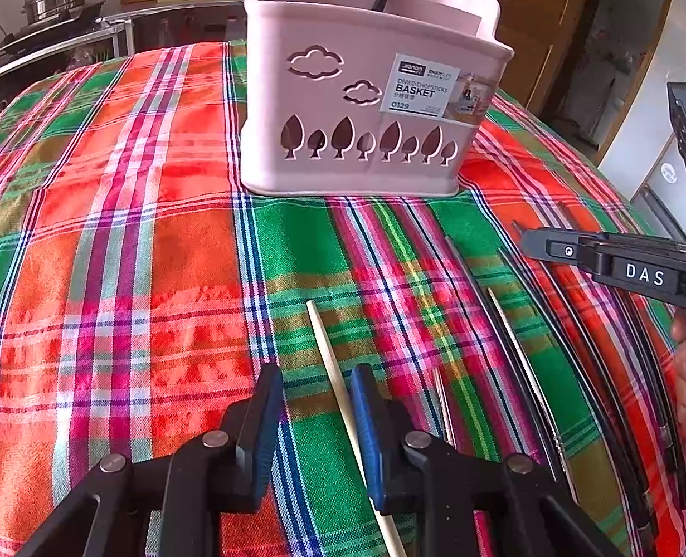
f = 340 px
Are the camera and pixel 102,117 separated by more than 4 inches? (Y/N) Y
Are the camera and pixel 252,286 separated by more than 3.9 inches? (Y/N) Y
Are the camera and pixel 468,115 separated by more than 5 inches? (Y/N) Y
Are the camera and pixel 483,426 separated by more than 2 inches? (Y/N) Y
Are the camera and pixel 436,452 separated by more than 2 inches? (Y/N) Y
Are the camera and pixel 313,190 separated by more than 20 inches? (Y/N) N
